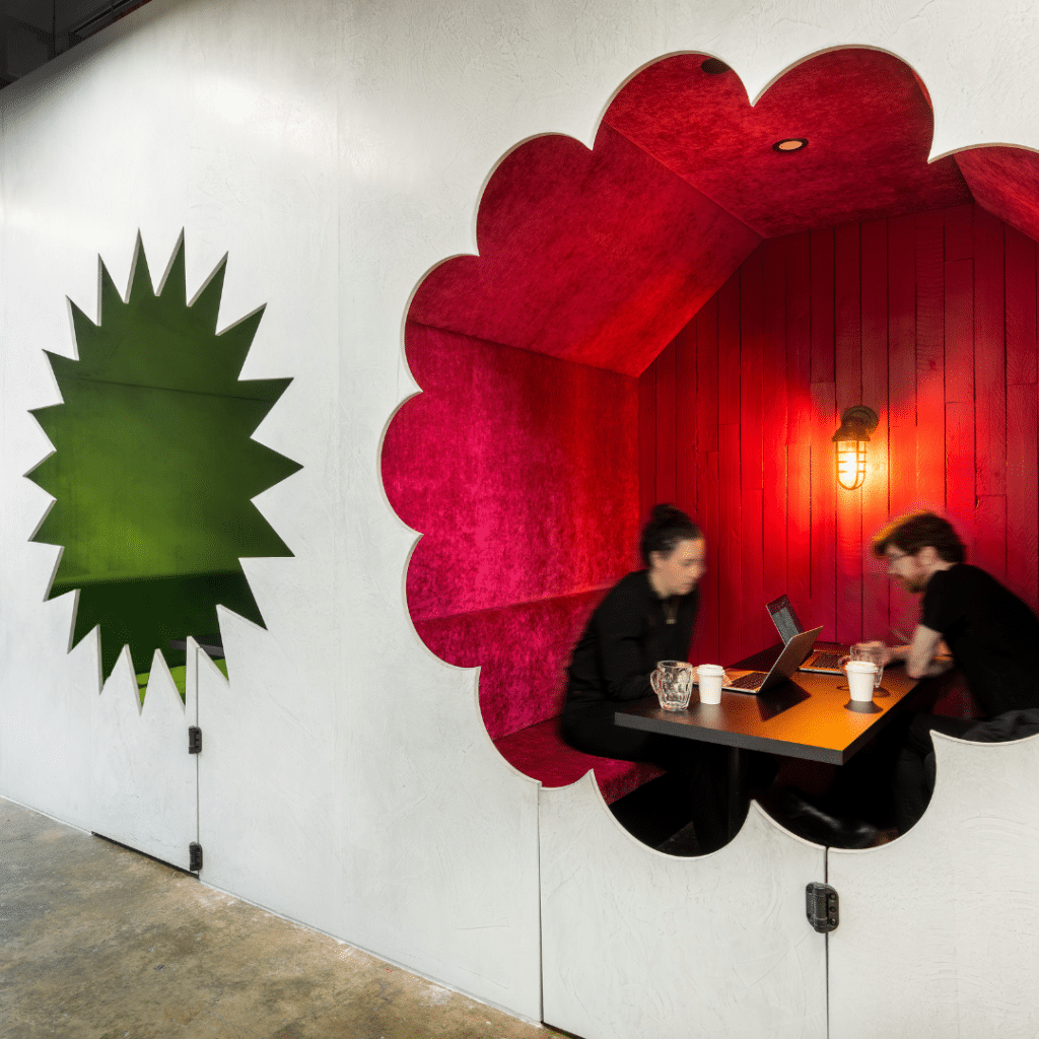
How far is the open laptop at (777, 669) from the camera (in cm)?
288.3
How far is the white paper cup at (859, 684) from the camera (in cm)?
264.3
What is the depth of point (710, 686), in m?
2.615
